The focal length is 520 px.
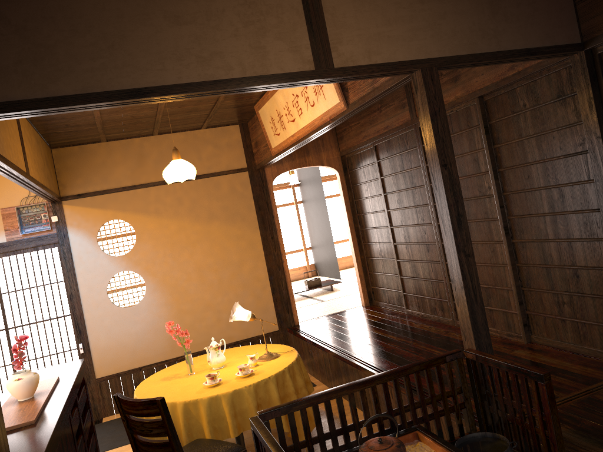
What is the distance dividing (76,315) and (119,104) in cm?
410

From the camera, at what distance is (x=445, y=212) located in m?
2.83

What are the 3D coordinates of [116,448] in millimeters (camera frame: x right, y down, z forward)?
(-1697, 2187, 4798)

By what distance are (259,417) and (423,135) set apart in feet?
5.56

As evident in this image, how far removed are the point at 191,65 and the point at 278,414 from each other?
1660 millimetres

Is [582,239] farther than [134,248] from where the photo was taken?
No

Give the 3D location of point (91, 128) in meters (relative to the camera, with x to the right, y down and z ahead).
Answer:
(-2.11, -0.83, 5.23)

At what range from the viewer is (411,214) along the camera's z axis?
18.0ft

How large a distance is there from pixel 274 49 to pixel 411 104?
2.78 metres

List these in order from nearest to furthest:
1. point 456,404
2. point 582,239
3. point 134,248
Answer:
1. point 456,404
2. point 582,239
3. point 134,248

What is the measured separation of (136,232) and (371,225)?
111 inches

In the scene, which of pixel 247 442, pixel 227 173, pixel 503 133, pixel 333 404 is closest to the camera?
pixel 503 133

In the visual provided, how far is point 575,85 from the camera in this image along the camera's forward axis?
3362 millimetres

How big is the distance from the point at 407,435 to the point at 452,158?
1.42m

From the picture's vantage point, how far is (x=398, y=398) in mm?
2601

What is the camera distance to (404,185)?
5.50m

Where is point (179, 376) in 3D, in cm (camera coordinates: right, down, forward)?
(-98, 134, 420)

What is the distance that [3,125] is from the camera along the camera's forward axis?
342 centimetres

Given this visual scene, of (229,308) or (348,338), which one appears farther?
(229,308)

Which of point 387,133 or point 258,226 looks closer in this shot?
point 387,133

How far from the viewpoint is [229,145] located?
6.42m

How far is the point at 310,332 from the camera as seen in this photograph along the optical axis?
6.00m

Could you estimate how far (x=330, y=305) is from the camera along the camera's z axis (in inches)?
293
